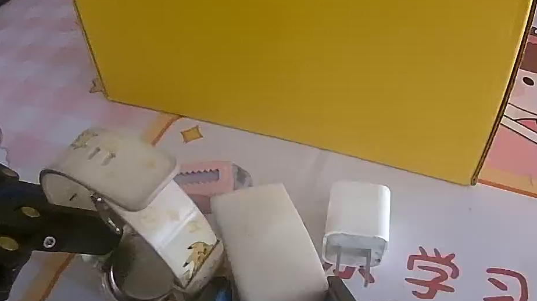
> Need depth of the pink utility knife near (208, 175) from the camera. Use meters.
It's roughly 0.208 m from the lens.
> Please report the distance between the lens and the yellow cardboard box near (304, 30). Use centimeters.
Close to 18.3 cm.
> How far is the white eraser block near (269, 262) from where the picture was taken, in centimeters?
12.8 cm or so.
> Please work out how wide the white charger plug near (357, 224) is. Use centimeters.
Somewhere near 2.6 cm.
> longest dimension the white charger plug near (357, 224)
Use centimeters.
About 3.7 cm, I think.
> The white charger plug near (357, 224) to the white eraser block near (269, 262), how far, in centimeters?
It comes to 5.8 cm.
